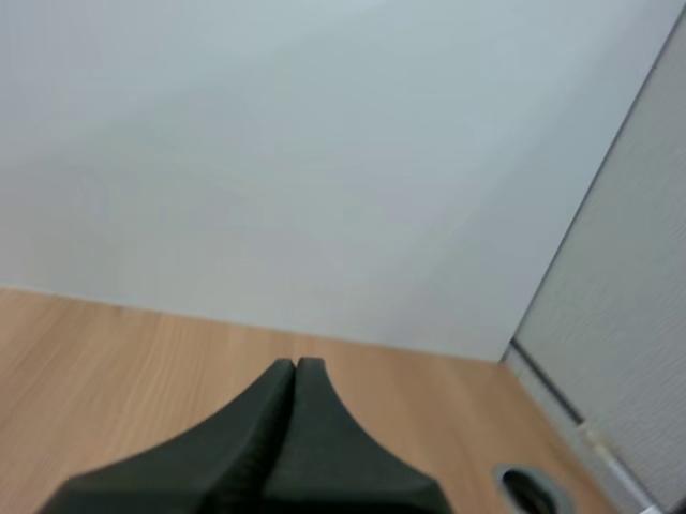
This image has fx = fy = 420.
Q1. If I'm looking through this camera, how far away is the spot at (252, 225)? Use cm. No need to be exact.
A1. I'd estimate 48 cm.

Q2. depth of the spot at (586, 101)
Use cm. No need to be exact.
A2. 47 cm from the camera.

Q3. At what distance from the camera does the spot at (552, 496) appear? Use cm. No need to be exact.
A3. Around 42 cm.

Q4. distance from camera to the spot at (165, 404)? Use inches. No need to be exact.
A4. It's 15 in away.

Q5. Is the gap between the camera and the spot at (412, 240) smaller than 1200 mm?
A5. Yep

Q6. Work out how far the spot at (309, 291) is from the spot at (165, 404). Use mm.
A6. Looks like 209 mm.

